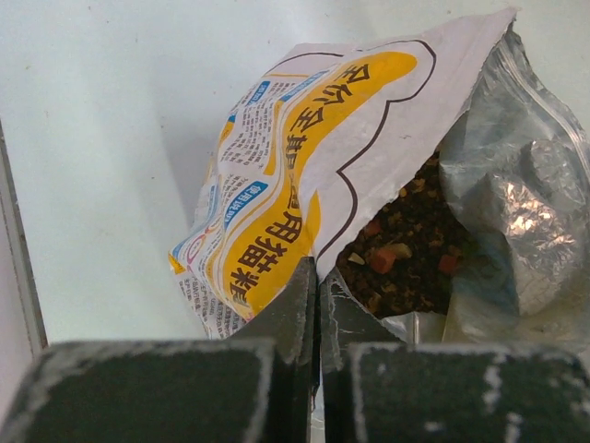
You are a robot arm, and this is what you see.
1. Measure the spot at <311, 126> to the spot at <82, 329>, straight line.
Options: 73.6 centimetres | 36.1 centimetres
36.1 centimetres
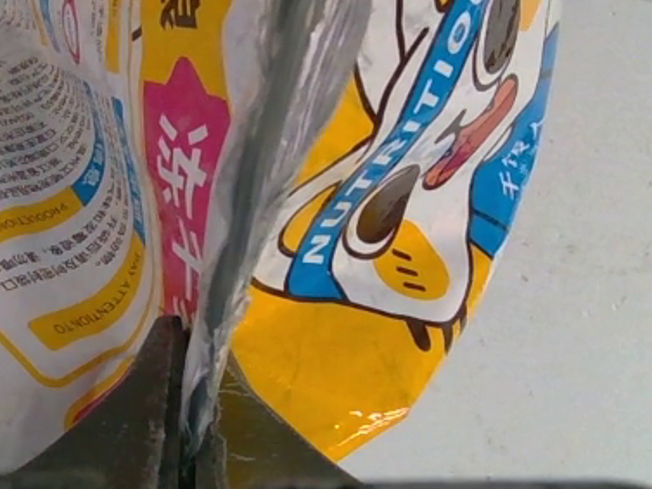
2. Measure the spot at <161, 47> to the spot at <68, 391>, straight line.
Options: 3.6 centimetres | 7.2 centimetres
7.2 centimetres
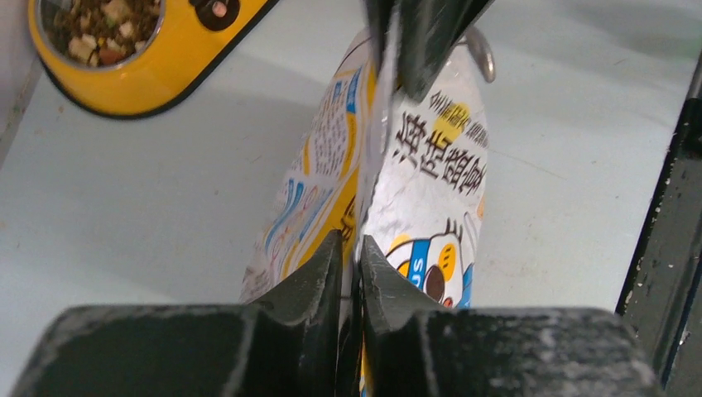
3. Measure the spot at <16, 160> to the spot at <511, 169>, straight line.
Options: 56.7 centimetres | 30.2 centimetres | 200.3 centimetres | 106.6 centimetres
56.7 centimetres
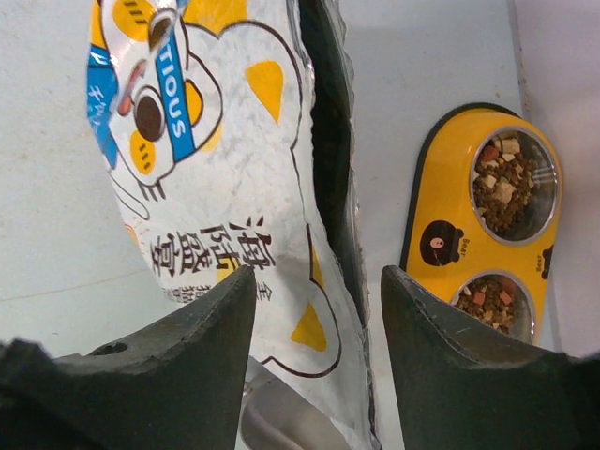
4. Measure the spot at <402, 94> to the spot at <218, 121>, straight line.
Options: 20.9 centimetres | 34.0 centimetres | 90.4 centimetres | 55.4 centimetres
34.0 centimetres
